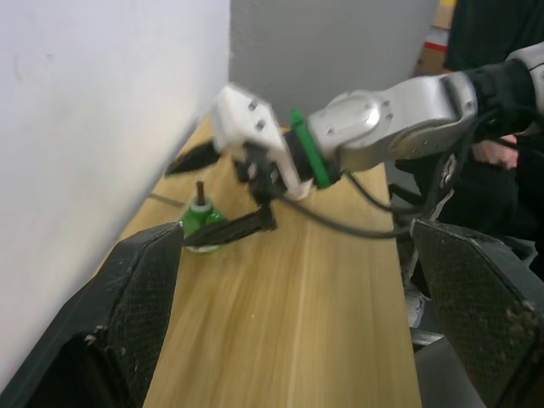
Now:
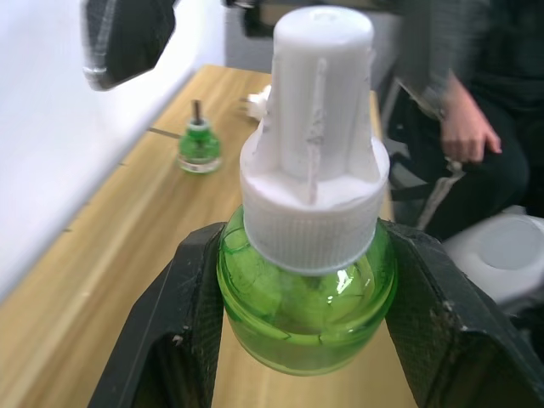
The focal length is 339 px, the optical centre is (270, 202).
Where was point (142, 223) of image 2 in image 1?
hidden
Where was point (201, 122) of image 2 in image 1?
[205, 202]
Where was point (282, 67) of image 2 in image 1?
moved
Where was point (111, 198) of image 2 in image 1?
hidden
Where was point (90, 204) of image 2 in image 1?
hidden
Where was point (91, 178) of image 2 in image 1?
[85, 261]
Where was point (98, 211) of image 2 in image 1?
hidden
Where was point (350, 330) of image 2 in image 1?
moved
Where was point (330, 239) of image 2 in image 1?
out of view
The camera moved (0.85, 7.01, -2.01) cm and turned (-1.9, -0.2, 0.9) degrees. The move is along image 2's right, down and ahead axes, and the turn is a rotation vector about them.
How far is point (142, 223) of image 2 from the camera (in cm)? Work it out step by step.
Match in image 1: hidden, so can't triangulate
Depth ≈ 29.9 cm
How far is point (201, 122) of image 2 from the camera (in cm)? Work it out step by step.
Match in image 1: (205, 202)
Lens distortion: small
Corrected for the turn = (205, 202) rotated by (1.9, 0.2, -0.9) degrees = (206, 192)
Disparity in y = 192 - 122 = 70 px
Pixels from centre = 192 - 202 = -10 px
Depth = (focal length · move down - pixels from centre · move ahead) / disparity = (339 · 7.01 - (-10) · (-2.01)) / 70 = (2376.39 - 20.1) / 70 = 2356.29 / 70 = 33.7 cm
